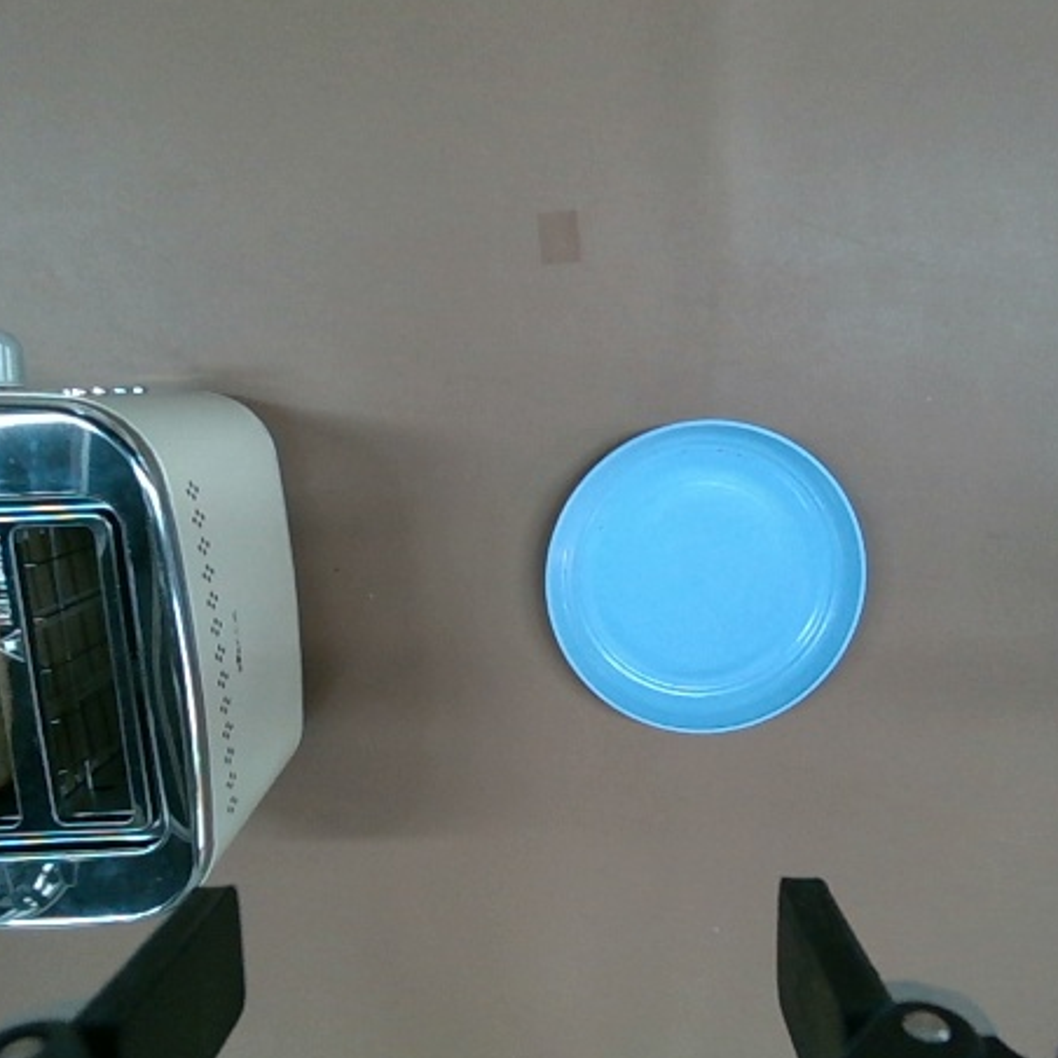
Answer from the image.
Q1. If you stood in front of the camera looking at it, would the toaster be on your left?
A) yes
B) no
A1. B

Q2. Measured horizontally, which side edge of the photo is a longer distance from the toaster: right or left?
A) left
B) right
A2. B

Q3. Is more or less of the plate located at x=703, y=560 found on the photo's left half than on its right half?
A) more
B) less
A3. B

